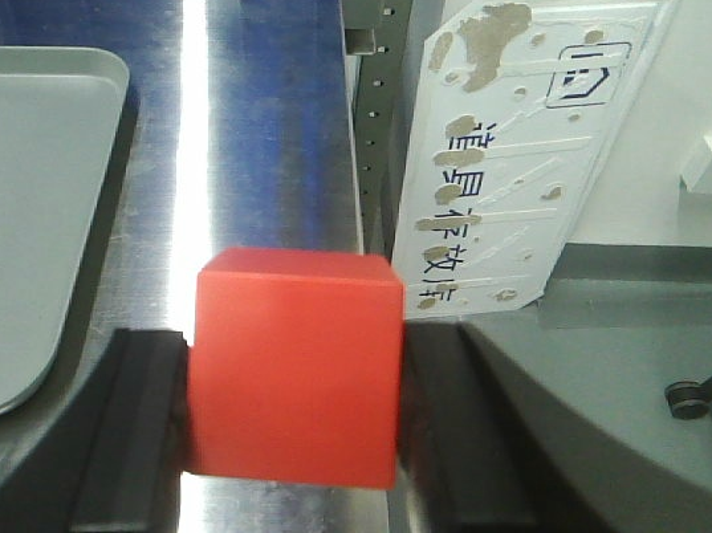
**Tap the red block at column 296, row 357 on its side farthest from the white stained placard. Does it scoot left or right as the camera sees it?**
right

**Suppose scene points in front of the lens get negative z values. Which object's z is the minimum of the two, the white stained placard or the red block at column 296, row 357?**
the white stained placard

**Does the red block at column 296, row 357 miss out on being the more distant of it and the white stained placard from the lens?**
yes

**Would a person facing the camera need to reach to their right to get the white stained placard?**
no

